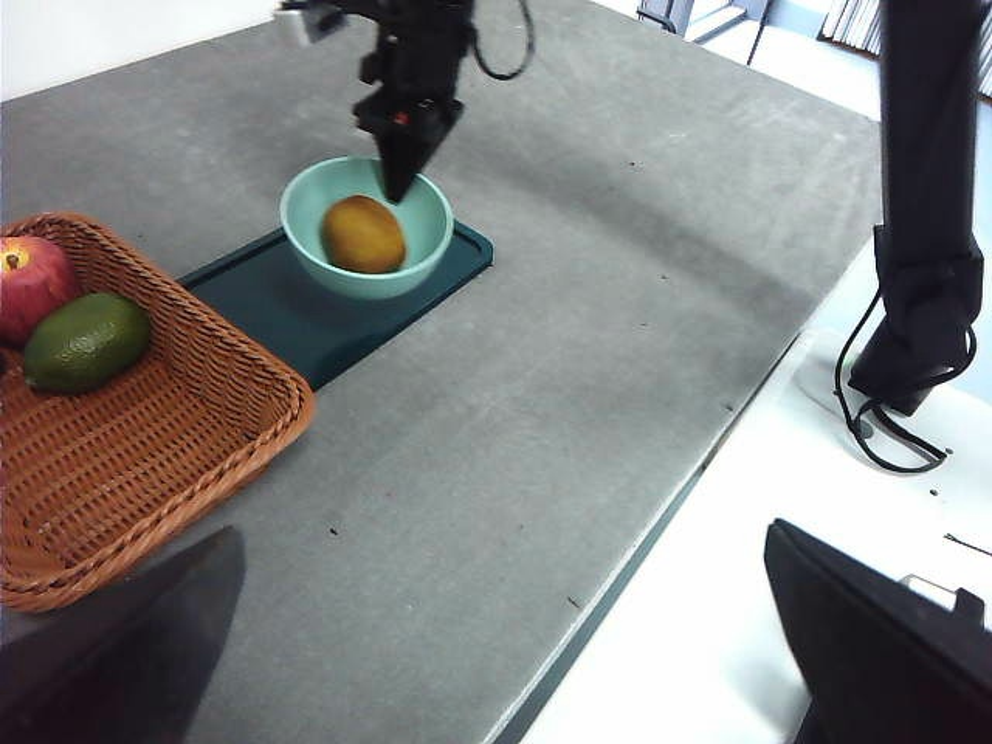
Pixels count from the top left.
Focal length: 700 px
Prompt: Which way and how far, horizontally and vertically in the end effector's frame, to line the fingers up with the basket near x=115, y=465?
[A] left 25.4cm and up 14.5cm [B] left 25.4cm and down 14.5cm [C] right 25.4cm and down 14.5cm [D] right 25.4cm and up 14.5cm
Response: [B]

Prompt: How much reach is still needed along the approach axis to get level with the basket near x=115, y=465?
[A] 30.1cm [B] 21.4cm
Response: [A]

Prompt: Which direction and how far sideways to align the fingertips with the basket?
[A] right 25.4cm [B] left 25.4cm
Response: [B]

